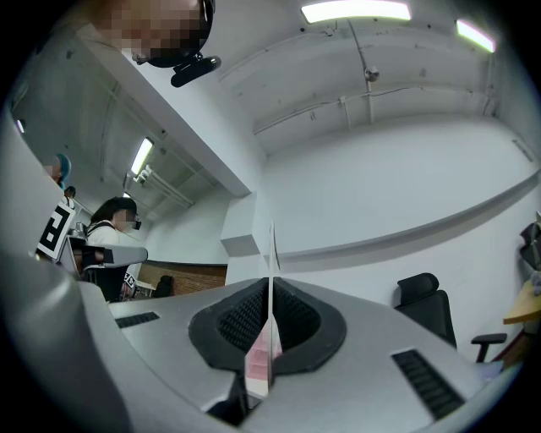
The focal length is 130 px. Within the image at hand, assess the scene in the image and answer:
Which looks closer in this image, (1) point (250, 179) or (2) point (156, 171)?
(1) point (250, 179)

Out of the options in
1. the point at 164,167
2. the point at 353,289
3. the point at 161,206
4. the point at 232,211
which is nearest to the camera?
the point at 353,289

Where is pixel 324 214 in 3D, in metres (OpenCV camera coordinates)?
(0.461, -0.007, 1.055)

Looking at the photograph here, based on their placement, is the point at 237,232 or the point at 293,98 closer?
the point at 237,232

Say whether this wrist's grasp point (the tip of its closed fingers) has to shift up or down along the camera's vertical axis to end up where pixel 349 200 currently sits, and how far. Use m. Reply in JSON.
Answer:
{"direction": "up", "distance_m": 0.185}

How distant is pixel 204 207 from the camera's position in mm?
2374

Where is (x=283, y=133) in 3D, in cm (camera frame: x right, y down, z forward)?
(19.1, -124.3, 173.0)

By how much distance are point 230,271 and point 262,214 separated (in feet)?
2.229

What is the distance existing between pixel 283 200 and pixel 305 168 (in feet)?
1.633

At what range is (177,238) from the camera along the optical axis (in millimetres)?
2331

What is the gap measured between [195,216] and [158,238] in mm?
2160

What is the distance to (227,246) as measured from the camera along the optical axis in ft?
4.136

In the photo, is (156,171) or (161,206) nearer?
(156,171)

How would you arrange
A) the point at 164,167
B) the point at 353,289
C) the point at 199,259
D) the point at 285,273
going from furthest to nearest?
the point at 164,167, the point at 199,259, the point at 285,273, the point at 353,289

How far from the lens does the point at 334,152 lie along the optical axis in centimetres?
137.6

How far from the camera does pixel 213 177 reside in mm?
2499

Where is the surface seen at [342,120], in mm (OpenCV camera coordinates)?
(1024, -1352, 1427)

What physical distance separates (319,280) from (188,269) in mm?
2072

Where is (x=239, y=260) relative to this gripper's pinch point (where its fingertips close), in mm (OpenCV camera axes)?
(-307, 396, 1111)

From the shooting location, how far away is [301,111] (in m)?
1.447

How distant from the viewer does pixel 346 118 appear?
1392mm

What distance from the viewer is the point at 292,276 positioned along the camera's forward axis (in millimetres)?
1068

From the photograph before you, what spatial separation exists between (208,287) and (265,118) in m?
2.642

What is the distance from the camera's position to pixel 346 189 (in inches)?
41.97

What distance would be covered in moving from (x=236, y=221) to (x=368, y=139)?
186.1cm

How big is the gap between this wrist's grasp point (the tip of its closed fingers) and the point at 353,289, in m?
1.043

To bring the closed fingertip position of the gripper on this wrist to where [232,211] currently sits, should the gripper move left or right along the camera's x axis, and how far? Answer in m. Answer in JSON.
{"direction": "left", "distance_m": 0.438}
